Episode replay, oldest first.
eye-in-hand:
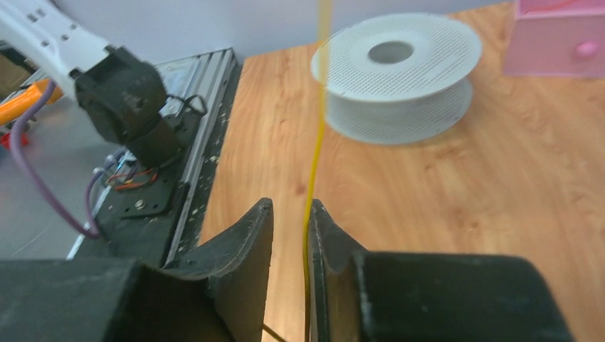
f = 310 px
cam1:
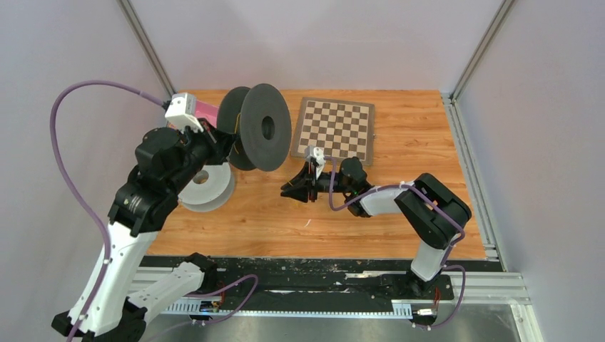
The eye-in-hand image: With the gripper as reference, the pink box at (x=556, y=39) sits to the right.
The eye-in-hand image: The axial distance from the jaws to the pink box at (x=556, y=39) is 25.4 centimeters.
